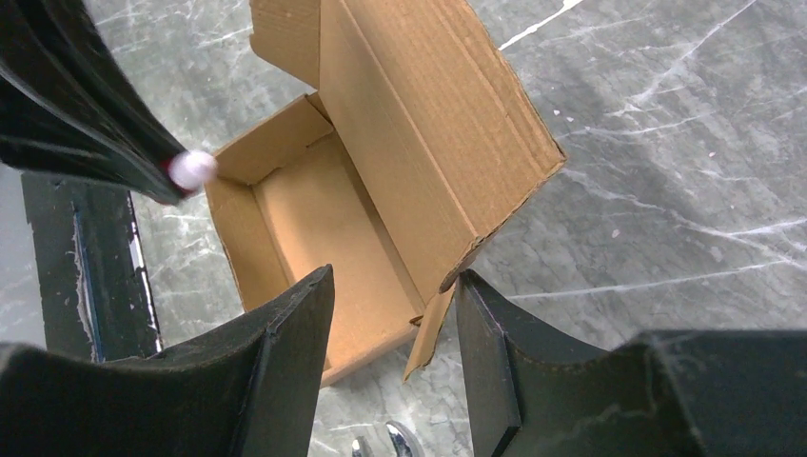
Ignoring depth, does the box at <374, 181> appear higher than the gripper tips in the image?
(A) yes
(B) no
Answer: (A) yes
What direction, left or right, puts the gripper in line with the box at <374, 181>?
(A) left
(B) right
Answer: (A) left
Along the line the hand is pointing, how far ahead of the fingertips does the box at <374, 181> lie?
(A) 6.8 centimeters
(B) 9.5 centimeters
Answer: (B) 9.5 centimeters
